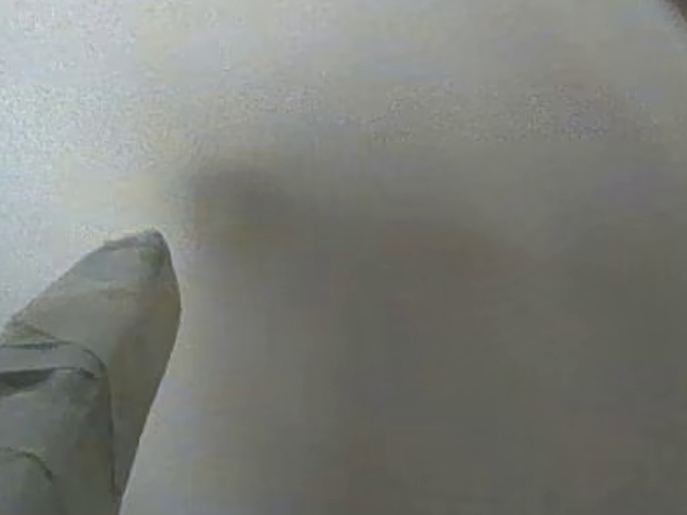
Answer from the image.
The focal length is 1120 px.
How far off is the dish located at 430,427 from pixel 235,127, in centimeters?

4.3 centimeters

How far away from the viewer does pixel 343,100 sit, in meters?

0.133 meters

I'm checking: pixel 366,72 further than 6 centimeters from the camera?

yes

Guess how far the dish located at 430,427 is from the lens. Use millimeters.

139 millimeters

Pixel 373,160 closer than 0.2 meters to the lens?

yes

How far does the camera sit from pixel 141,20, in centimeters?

13.1 centimeters

